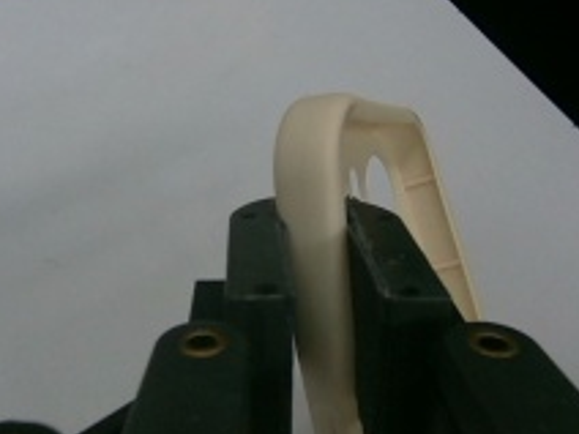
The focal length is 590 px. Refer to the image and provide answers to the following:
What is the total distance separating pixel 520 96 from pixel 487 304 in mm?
183

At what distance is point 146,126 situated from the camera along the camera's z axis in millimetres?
301

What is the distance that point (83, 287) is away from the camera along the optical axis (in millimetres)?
246

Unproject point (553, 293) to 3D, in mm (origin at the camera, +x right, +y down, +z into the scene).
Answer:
(148, 43, 341)

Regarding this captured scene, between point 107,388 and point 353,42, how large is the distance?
0.27 m

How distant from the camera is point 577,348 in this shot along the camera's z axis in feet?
1.07

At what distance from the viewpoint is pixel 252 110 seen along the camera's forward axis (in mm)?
333

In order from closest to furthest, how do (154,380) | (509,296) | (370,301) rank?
(154,380) < (370,301) < (509,296)

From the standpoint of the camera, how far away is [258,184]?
0.31m

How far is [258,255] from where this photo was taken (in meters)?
0.09

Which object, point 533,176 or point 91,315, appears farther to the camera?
point 533,176

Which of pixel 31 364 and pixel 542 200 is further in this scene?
pixel 542 200

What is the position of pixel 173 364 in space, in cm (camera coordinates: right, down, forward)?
(-1.3, 1.7, 6.6)

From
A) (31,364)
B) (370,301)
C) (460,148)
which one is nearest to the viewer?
(370,301)

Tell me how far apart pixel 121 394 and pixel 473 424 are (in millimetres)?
194

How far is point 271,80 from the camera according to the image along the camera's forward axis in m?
0.35

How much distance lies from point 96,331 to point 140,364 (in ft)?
0.07

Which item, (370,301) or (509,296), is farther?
(509,296)

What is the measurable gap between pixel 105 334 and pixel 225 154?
0.379ft

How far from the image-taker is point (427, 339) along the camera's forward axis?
3.04 inches

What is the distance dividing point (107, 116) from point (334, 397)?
23.7 centimetres

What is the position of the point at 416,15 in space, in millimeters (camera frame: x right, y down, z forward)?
(93, -149, 438)

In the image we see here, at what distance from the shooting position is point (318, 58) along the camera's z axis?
0.38m
